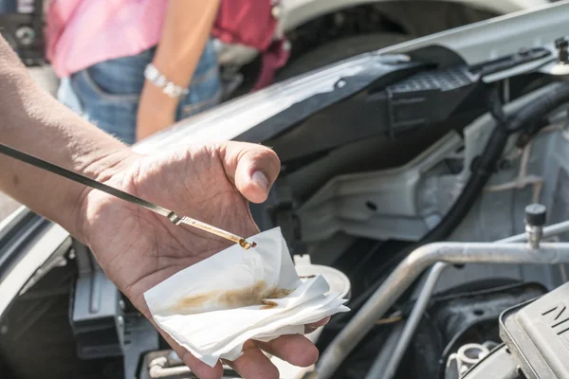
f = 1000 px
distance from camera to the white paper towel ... 2.7 feet
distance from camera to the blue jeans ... 4.6 feet
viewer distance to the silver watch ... 4.4 feet
